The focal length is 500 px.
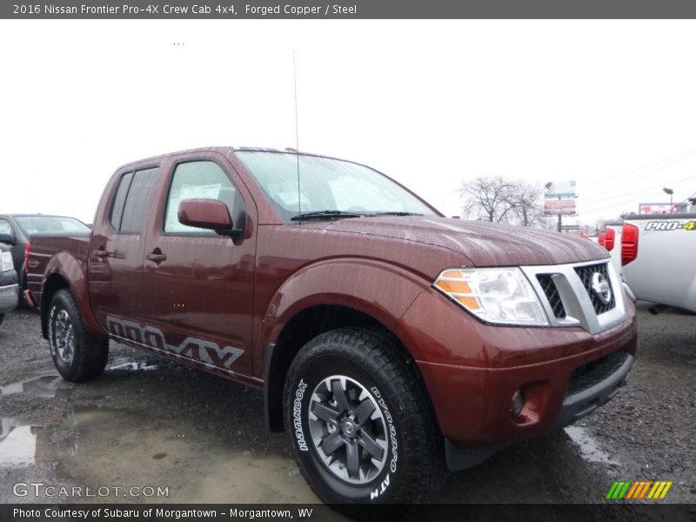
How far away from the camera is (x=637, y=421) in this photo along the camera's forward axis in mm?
3393

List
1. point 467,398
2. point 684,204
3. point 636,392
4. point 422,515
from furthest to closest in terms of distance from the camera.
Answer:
point 684,204, point 636,392, point 422,515, point 467,398

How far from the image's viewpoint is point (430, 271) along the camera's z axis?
202 cm

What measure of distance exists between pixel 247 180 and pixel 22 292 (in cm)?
767

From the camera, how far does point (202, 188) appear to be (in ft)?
10.6

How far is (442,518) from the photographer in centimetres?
232

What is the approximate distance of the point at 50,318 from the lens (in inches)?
182

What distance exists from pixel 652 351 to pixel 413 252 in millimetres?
4310

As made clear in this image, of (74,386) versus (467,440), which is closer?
(467,440)

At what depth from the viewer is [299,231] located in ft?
8.30

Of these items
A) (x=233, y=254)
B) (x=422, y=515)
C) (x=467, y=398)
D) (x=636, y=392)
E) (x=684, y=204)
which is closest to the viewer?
(x=467, y=398)

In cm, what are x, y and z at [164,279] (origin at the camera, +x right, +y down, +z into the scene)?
(-119, 12, 322)

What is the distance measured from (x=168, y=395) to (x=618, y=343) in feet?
10.9

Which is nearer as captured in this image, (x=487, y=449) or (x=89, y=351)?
(x=487, y=449)

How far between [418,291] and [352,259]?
377 millimetres

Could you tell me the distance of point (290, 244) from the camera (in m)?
2.54

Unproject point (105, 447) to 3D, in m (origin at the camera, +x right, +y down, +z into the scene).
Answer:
(-1.51, 1.17, 3.10)

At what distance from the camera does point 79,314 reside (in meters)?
4.17

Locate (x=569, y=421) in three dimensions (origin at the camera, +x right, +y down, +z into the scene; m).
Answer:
(0.93, 0.67, 2.08)

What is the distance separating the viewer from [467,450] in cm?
201

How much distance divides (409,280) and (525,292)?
469mm

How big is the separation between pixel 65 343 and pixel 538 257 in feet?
13.7

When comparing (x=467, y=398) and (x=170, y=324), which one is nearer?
(x=467, y=398)
